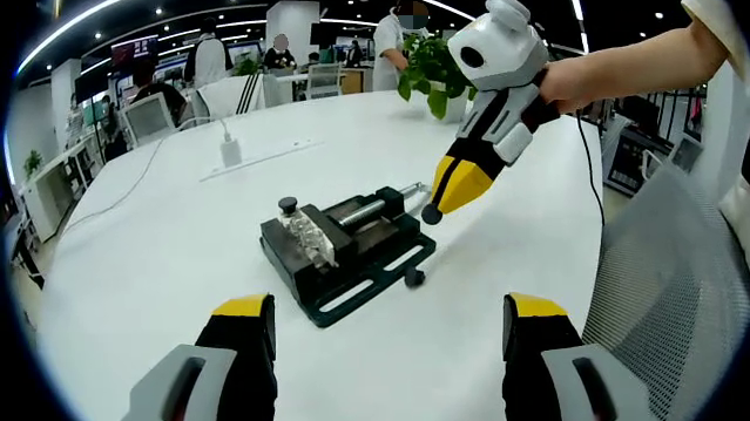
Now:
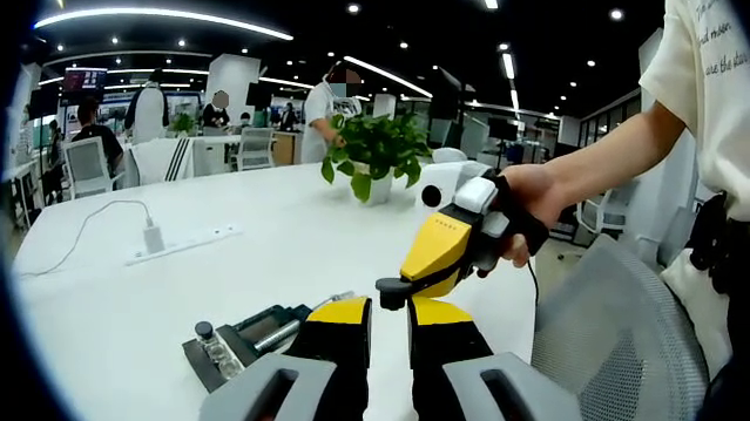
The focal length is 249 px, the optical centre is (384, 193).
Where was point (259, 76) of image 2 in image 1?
[320, 18]
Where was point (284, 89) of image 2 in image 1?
[347, 28]
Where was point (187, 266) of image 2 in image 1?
[266, 173]
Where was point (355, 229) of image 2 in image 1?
[432, 140]
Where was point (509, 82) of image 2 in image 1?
[579, 24]
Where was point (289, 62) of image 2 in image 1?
[350, 2]
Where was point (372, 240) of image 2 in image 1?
hidden
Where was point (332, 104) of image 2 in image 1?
[402, 36]
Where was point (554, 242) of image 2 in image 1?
[619, 194]
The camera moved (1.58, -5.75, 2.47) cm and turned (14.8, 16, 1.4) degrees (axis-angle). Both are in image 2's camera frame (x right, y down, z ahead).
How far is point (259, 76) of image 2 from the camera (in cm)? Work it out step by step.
Same point in image 1: (320, 18)
Lens distortion: too large to triangulate
Estimated depth ≈ 472.9 cm
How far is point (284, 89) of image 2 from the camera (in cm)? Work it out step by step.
Same point in image 1: (347, 28)
Lens distortion: too large to triangulate
Estimated depth ≈ 516.9 cm
